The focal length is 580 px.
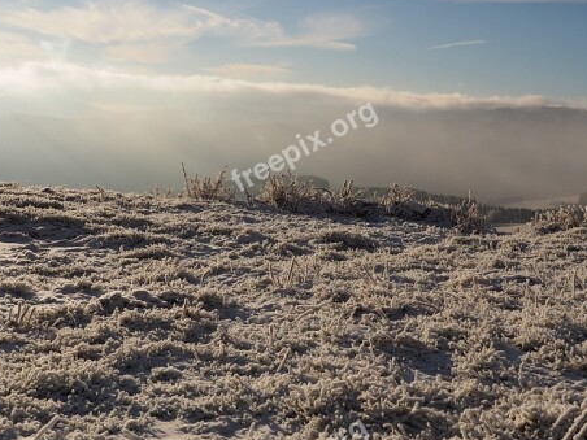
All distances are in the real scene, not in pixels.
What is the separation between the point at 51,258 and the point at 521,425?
745 cm

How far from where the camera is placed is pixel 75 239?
10552 mm

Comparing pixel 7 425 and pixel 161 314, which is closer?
pixel 7 425

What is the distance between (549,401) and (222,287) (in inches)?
187

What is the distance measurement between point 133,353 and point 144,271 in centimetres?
300

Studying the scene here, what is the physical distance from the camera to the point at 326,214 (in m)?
14.5

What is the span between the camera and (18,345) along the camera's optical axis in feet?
19.9

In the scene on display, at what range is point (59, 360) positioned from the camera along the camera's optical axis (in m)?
5.70

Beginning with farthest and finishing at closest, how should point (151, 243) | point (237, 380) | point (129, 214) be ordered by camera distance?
1. point (129, 214)
2. point (151, 243)
3. point (237, 380)

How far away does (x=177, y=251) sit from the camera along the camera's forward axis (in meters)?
10.1

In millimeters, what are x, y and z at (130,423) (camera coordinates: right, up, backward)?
(-1250, -1571, -4680)

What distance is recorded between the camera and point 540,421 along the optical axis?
176 inches

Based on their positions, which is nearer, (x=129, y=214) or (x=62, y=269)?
(x=62, y=269)

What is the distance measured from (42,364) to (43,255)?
4418mm

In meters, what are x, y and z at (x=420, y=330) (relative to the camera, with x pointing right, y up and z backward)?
(1.40, -1.21, -6.36)

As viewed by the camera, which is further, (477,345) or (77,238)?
(77,238)

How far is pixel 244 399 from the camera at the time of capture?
504 centimetres

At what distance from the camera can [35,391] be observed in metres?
5.01

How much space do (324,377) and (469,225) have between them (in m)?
8.86

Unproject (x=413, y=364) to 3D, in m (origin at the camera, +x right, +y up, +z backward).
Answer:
(1.19, -1.42, -5.72)

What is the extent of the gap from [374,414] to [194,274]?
15.0 feet

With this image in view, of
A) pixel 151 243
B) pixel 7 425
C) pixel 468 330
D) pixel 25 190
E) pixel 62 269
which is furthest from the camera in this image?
pixel 25 190

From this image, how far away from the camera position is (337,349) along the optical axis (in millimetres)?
5969
